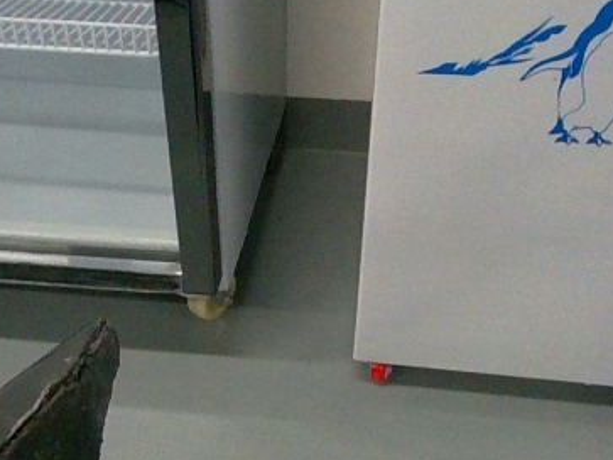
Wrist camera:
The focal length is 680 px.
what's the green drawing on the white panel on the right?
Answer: The drawing is blue, not green, and the visible part shows bird-like legs and feet.
At what distance from the camera does the spot at (16,435) appear in millimeters? Reply in plain English.
Answer: In this image, the depth of the spot at (16,435) is roughly 74 mm.
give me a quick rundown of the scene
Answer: Two fridge-like units stand on a grey floor with a gap between them and a pale wall behind. The left one has a dark frame and a white wire shelf inside, and the right one is a plain white body with a blue drawing. A dark, worn gripper finger pokes in at the bottom left.
How distant is the spot at (416,234) from the fridge at (595,129) in millimeters? Reply in plain English.
Answer: Measured in 3D, the distance from the fridge at (595,129) to the spot at (416,234) is 175 mm.
Estimate the camera's range to the fridge at (595,129). Use millimeters. Reply in plain English.
Answer: From where the picture was taken, the fridge at (595,129) is about 536 mm away.
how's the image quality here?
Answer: Slightly soft and grainy, but readable.
